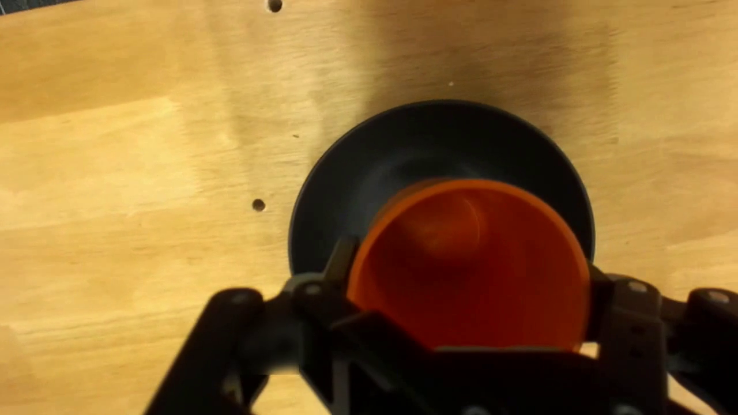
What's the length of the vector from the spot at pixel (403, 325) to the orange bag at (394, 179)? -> I don't see any orange bag in this image.
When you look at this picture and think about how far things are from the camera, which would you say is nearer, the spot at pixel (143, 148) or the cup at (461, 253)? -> The cup at (461, 253)
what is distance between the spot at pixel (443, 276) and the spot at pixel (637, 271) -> 6.8 inches
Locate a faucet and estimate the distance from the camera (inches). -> This image doesn't seem to have a faucet in it.
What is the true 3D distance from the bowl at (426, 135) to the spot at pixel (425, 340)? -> 4.7 inches
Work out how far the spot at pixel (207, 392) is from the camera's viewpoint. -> 3.2 inches
